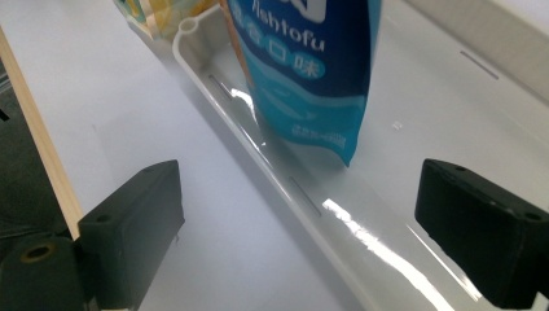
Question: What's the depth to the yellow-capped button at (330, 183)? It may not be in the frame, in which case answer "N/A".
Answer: N/A

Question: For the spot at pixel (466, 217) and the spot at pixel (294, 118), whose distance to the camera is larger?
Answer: The spot at pixel (294, 118)

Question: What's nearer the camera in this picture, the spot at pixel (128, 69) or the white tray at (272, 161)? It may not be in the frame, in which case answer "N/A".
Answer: The white tray at (272, 161)

